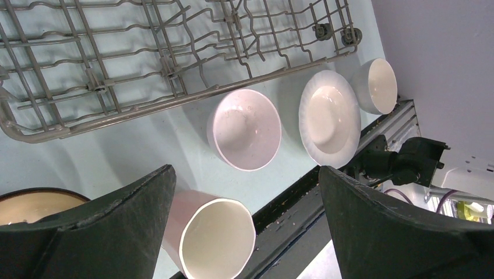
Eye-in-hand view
**Question:** Compute the distance from the fingertips to the white bowl at (244, 123). Use cm.
**Answer:** 23.8

